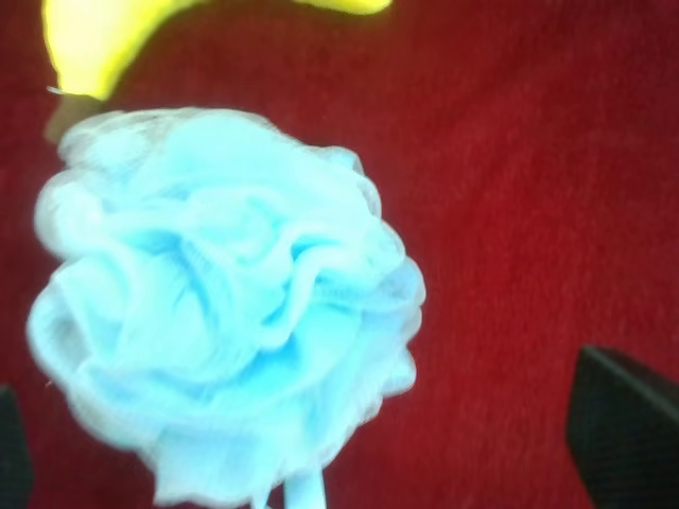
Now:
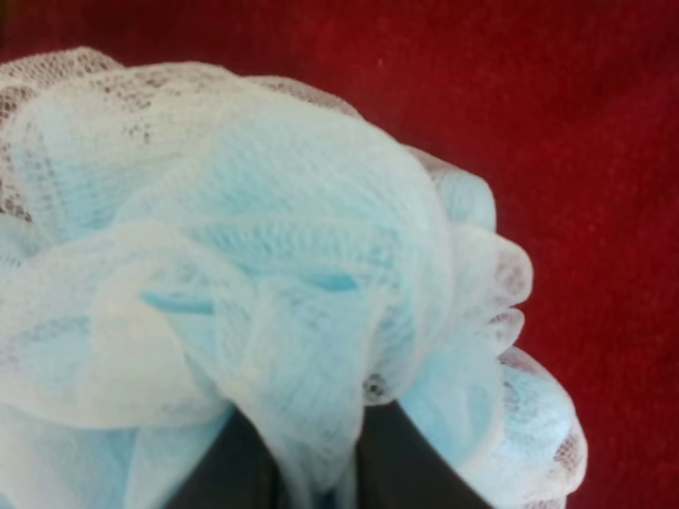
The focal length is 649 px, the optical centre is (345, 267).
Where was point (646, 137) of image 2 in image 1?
[482, 139]
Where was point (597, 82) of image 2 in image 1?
[450, 113]
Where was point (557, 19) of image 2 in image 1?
[422, 82]
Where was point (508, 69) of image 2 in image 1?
[398, 112]
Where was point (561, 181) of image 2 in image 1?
[436, 170]
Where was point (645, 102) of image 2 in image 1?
[478, 120]
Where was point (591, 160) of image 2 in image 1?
[452, 156]
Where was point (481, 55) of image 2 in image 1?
[381, 106]
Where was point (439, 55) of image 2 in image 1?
[358, 109]
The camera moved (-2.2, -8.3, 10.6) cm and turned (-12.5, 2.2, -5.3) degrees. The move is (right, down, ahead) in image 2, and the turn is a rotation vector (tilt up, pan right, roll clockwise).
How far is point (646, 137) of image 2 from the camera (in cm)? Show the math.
Same point in image 1: (482, 139)
Lens distortion: small
Without the rotation = (482, 139) rotated by (12.5, -2.2, 5.3) degrees = (483, -2)
Parallax in x = 483 - 646 = -163 px
Pixels from centre = 483 - 345 = 138 px
Depth = (focal length * move right - pixels from centre * move ahead) / parallax = (649 * (-2.2) - 138 * 10.6) / (-163) = (-1427.8 - 1462.8) / (-163) = -2890.6 / (-163) = 17.7 cm
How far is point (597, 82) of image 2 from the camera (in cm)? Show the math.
Same point in image 1: (450, 113)
Lens distortion: small
Without the rotation = (450, 113) rotated by (12.5, -2.2, 5.3) degrees = (453, -35)
Parallax in x = 453 - 597 = -144 px
Pixels from centre = 453 - 345 = 108 px
Depth = (focal length * move right - pixels from centre * move ahead) / parallax = (649 * (-2.2) - 108 * 10.6) / (-144) = (-1427.8 - 1144.8) / (-144) = -2572.6 / (-144) = 17.9 cm
